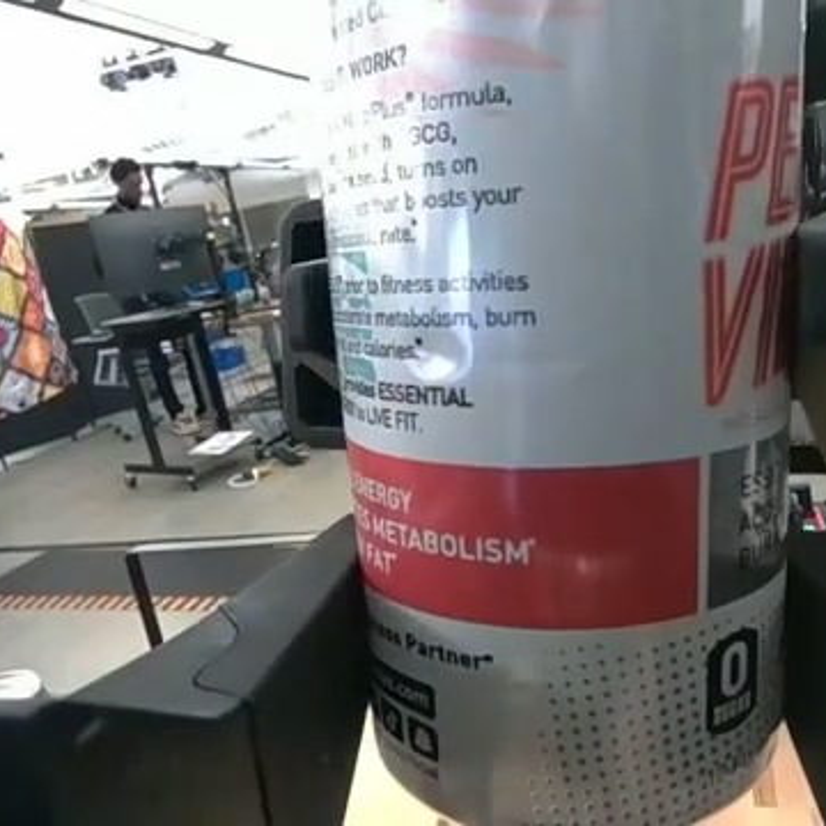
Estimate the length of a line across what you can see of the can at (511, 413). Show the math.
True span ≈ 4.9 cm
Endpoints: (345, 413), (788, 413)
Apparent span = 788 - 345 = 443 px
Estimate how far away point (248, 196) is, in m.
5.335
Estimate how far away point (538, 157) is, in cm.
6.8
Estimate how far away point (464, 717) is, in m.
0.080
